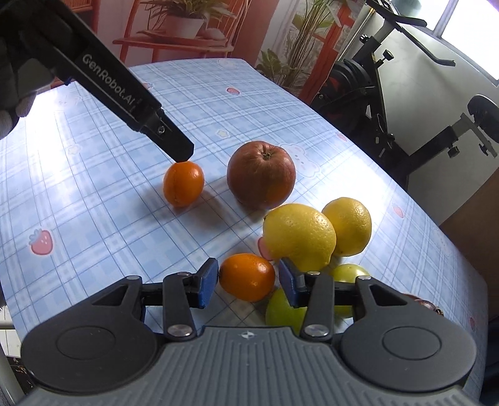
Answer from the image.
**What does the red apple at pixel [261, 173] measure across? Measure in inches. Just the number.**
2.5

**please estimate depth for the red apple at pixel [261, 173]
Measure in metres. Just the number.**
0.197

